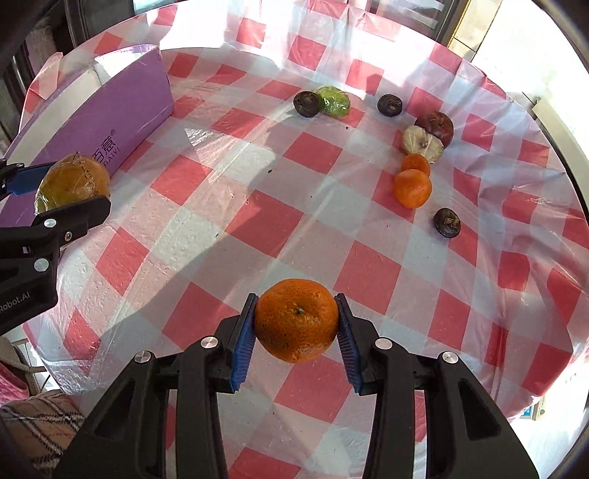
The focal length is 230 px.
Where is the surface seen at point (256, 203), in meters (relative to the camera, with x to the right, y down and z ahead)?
(-0.039, -0.041, 0.222)

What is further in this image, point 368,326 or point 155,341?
point 155,341

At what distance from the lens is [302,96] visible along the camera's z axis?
263mm

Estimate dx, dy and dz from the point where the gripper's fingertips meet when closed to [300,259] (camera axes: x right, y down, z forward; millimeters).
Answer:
(3, -23, 76)

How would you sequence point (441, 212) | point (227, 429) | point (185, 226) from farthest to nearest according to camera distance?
1. point (441, 212)
2. point (185, 226)
3. point (227, 429)

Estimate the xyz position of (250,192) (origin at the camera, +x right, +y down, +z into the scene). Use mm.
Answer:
(-46, -53, 226)

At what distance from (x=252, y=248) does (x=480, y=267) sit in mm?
288

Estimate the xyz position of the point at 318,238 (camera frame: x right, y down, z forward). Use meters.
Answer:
(0.021, -0.005, 0.214)

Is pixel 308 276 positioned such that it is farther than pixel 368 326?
Yes

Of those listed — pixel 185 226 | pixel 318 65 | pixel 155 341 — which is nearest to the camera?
pixel 155 341

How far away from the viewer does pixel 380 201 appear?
24.1 cm

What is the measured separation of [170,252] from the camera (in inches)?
7.60

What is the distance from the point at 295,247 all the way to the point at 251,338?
12.2cm

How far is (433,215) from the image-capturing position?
0.246 metres

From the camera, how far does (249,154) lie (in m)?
0.246

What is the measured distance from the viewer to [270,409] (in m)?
0.153

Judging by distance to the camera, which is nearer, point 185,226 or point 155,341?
point 155,341

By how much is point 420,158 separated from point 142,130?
366 millimetres

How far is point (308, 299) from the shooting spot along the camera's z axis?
97 mm

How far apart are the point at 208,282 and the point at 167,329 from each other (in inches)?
2.31

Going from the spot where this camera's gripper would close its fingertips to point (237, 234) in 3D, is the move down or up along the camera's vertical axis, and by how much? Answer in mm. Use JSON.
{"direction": "up", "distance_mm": 46}

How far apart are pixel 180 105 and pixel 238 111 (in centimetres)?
10.5

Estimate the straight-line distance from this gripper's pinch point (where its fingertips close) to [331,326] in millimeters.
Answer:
38

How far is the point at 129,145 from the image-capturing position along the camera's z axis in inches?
8.64

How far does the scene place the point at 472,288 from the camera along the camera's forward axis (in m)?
0.215

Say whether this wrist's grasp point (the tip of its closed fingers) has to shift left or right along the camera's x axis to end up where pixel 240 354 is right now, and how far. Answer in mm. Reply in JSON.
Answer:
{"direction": "left", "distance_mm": 21}
